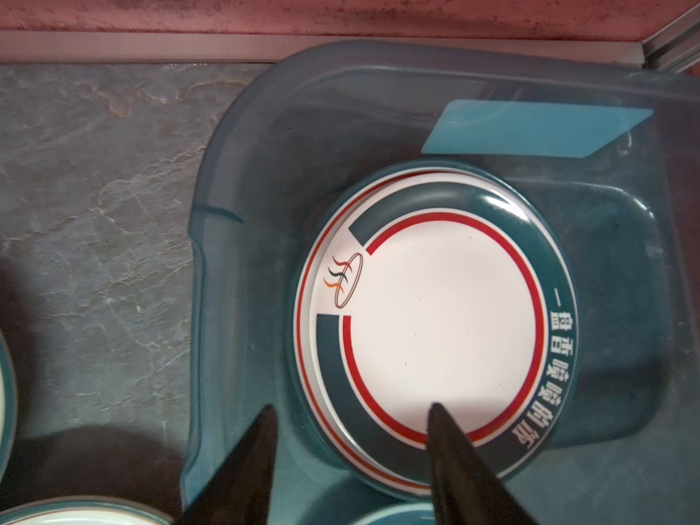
Relative to where the jaws point in the wrist view, the translucent plastic bin at pixel (241,136) is 7.4 cm up.
The translucent plastic bin at pixel (241,136) lies to the gripper's left.
The approach depth from the fingertips to the translucent plastic bin at pixel (241,136) is about 6.8 cm.
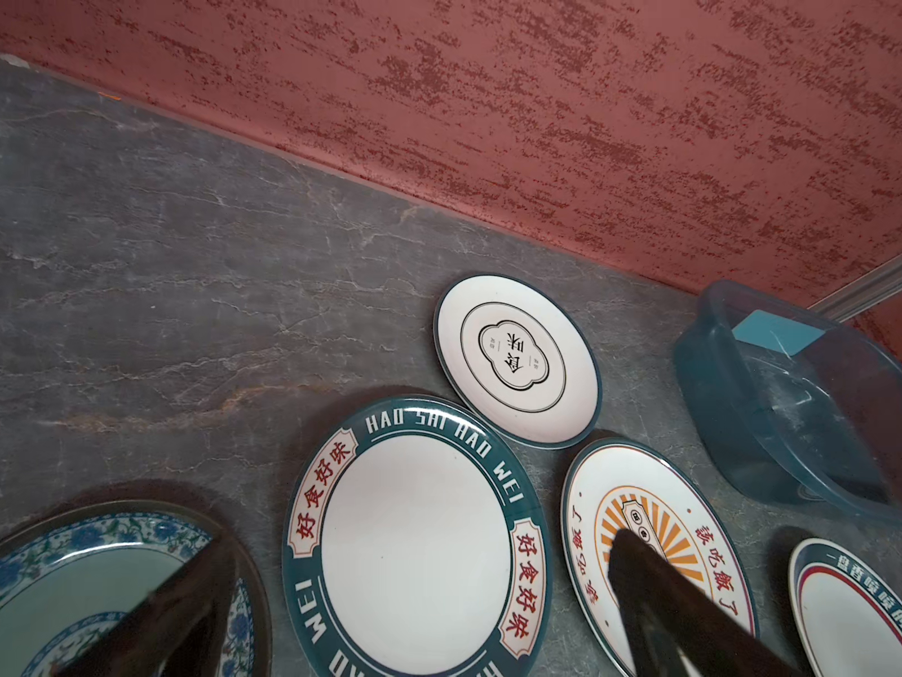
Relative to where the jaws point in the wrist view, the blue-patterned plate at pixel (33,585) is 9.3 cm down.
The blue-patterned plate at pixel (33,585) lies to the gripper's left.
The approach depth from the fingertips to the green-rimmed plate at pixel (414,545) is about 10.8 cm.
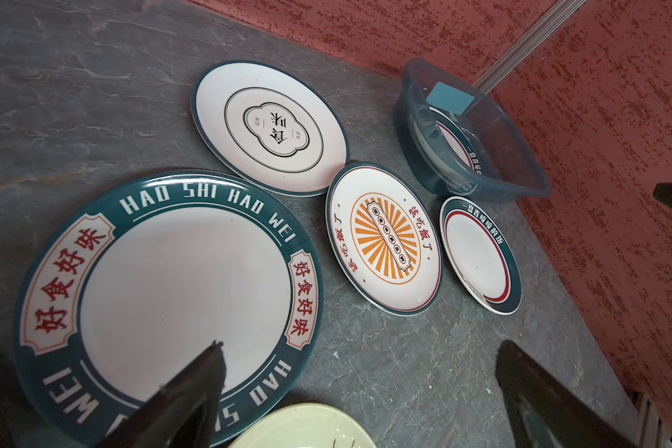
The HAO SHI plate at pixel (184,288) lies to the gripper's left.
The approach depth from the fingertips to the HAO SHI plate at pixel (184,288) is about 9.3 cm.
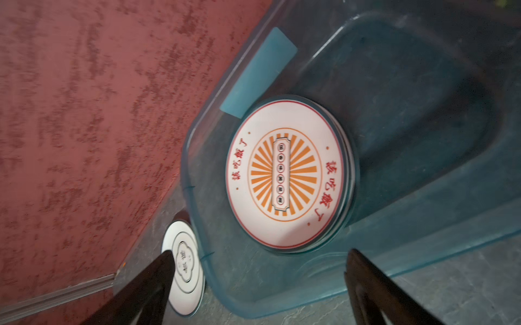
The top orange-sunburst white plate at pixel (285,177) lies to the gripper's right.
The approach depth from the fingertips to the top orange-sunburst white plate at pixel (285,177) is about 13.7 cm.
